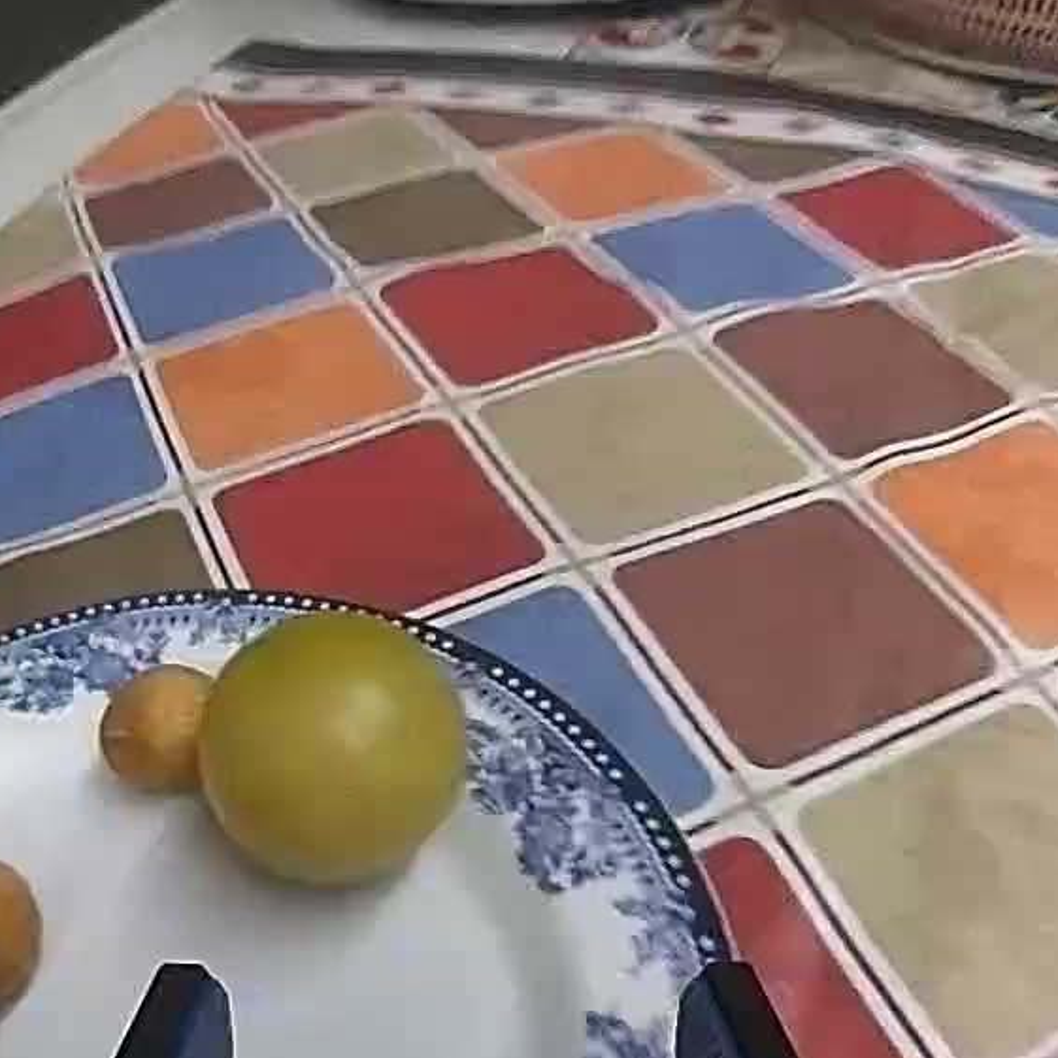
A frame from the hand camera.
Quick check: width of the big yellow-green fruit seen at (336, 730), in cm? 4.7
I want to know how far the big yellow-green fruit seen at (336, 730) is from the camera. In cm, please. 19.7
